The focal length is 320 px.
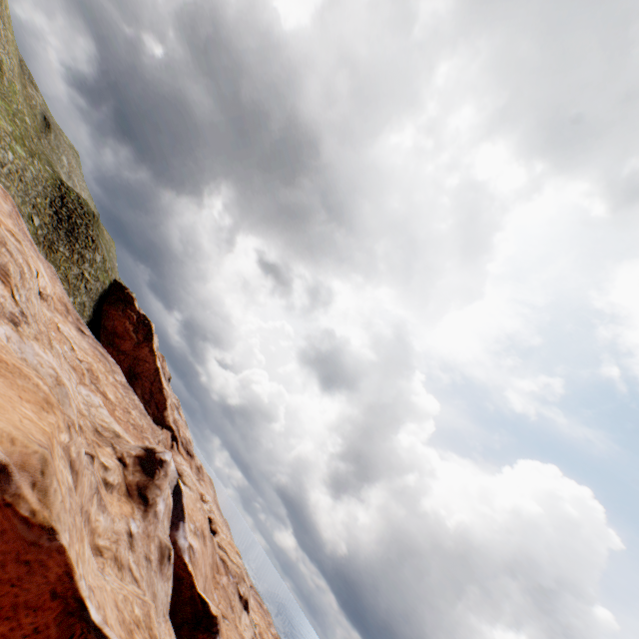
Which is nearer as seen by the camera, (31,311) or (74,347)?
(31,311)

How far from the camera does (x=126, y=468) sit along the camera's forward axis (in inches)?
824

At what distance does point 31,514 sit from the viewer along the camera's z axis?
727 cm

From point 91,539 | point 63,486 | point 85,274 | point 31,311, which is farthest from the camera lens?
point 85,274

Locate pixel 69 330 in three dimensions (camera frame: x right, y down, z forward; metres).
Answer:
(-23.88, 1.10, 30.50)

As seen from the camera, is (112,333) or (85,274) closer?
(85,274)

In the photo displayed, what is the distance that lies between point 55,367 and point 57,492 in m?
11.8

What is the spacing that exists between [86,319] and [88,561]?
41.5m

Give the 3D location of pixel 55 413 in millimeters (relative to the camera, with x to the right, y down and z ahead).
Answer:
(-9493, 3391, 11484)

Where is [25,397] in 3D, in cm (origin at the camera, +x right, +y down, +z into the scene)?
(-959, 256, 1042)

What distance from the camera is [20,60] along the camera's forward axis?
213 feet

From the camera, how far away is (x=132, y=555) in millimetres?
17125

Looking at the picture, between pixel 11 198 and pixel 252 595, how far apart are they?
6482cm

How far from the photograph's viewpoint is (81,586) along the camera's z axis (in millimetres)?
7969

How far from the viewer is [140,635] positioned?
1257 cm

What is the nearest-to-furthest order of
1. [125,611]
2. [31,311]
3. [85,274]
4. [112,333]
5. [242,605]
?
[125,611]
[31,311]
[242,605]
[85,274]
[112,333]

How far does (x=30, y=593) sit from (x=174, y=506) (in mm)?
24886

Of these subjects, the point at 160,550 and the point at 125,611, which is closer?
the point at 125,611

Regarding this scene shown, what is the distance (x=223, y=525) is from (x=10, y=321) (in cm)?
5129

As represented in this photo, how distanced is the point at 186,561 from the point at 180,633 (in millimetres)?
4277

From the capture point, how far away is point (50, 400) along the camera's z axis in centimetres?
1164

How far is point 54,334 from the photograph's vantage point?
2639 cm

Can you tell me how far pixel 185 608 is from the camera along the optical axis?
24.0 m
